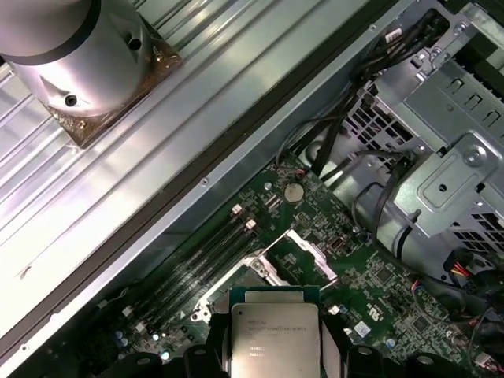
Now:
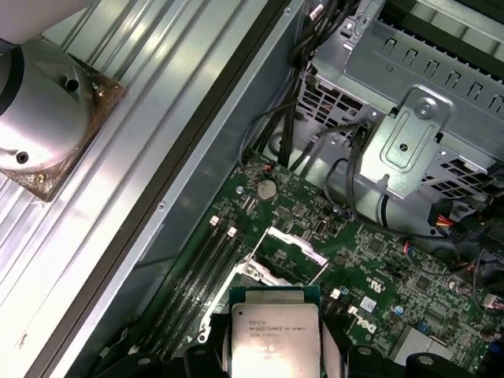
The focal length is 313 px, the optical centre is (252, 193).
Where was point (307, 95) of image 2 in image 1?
[359, 113]
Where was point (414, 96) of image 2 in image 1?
[466, 141]
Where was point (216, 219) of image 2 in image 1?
[239, 208]
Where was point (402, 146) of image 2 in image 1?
[441, 186]
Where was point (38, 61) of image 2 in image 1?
[111, 13]
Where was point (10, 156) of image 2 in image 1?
[60, 96]
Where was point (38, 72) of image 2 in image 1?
[109, 24]
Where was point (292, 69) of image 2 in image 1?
[350, 84]
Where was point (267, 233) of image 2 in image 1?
[286, 234]
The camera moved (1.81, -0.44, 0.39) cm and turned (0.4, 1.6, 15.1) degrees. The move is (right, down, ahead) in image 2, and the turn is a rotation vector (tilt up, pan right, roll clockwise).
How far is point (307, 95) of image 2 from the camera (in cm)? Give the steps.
Same point in image 1: (359, 113)
Lens distortion: small
Without the rotation = (359, 113) rotated by (-0.4, -1.6, -15.1) degrees = (325, 92)
Disparity in x = 325 − 307 = 18 px
Pixels from centre = 325 − 252 = 73 px
Depth = (focal length × move right − pixels from centre × move ahead) / disparity = (313 × 1.81 − 73 × 0.39) / 18 = (566.53 − 28.47) / 18 = 538.06 / 18 = 29.9 cm
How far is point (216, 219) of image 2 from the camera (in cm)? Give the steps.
Same point in image 1: (239, 208)
Lens distortion: small
Without the rotation = (239, 208) rotated by (-0.4, -1.6, -15.1) degrees = (235, 214)
Disparity in x = 235 − 216 = 19 px
Pixels from centre = 235 − 252 = -17 px
Depth = (focal length × move right − pixels from centre × move ahead) / disparity = (313 × 1.81 − (-17) × 0.39) / 19 = (566.53 − (-6.63)) / 19 = 573.16 / 19 = 30.2 cm
